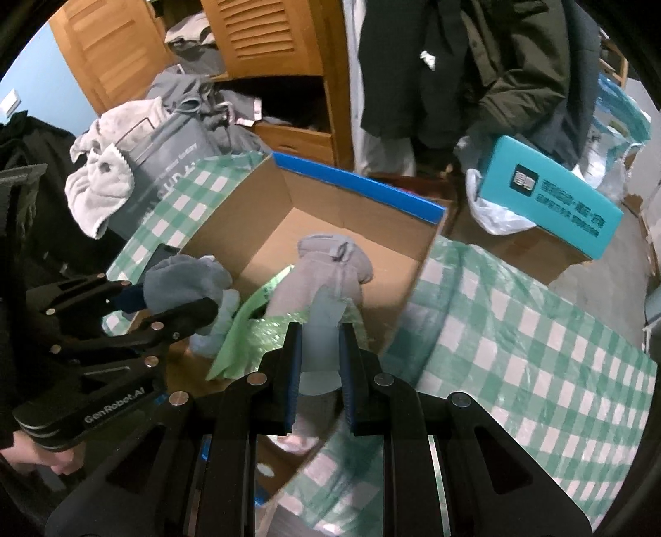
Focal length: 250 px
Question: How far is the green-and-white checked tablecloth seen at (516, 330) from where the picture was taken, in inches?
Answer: 9.8 in from the camera.

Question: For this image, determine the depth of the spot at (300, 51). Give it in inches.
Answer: Close to 19.1 in.

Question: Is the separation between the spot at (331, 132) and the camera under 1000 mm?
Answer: yep

